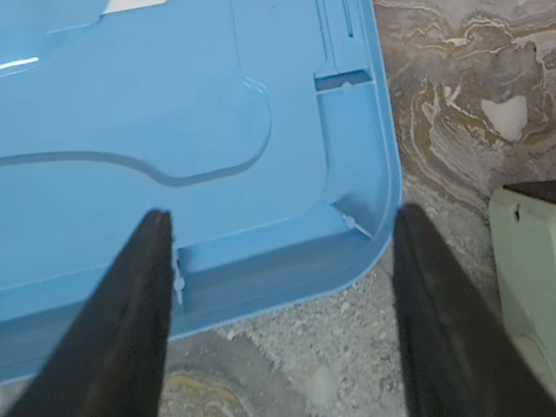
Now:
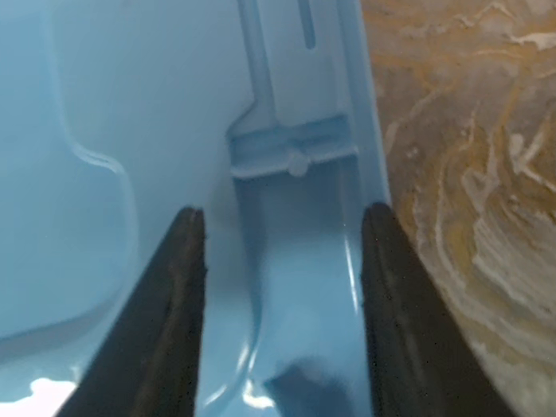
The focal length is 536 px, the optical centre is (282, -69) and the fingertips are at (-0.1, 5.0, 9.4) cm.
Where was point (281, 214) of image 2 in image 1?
[338, 117]
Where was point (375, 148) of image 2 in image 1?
[383, 87]
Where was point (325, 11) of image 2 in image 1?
[359, 22]
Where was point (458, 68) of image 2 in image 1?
[418, 53]
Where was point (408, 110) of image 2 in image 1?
[394, 73]
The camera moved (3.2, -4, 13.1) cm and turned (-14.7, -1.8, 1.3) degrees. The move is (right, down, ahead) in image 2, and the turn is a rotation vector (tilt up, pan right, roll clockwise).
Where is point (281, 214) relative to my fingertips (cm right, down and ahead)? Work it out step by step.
Match in image 1: (338, 117)
Lens distortion: small
Corrected for the turn = (338, 117) rotated by (14.7, 1.8, -1.3) degrees = (354, -28)
Disparity in y = -28 - 214 = -242 px
Pixels from centre = -28 - (-69) = 41 px
Depth = (focal length * move down - pixels from centre * move ahead) / disparity = (536 * (-4) - 41 * 13.1) / (-242) = (-2144 - 537.1) / (-242) = -2681.1 / (-242) = 11.1 cm
Right of the camera ~ 0.0 cm
Down from the camera ~ 5.5 cm
From the fingertips = (right, down, depth) - fingertips = (0.0, 5.5, 11.1) - (-0.1, 5.0, 9.4) = (0.1, 0.5, 1.7) cm
Is that point where the fingertips would close? maybe
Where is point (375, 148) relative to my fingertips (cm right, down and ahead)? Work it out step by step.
Match in image 1: (383, 87)
Lens distortion: small
Corrected for the turn = (383, 87) rotated by (14.7, 1.8, -1.3) degrees = (398, -57)
Disparity in y = -57 - 148 = -205 px
Pixels from centre = -57 - (-69) = 12 px
Depth = (focal length * move down - pixels from centre * move ahead) / disparity = (536 * (-4) - 12 * 13.1) / (-205) = (-2144 - 157.2) / (-205) = -2301.2 / (-205) = 11.2 cm
Right of the camera ~ 2.0 cm
Down from the camera ~ 4.3 cm
From the fingertips = (right, down, depth) - fingertips = (2.0, 4.3, 11.2) - (-0.1, 5.0, 9.4) = (2.1, -0.7, 1.8) cm
Is that point where the fingertips would close? no
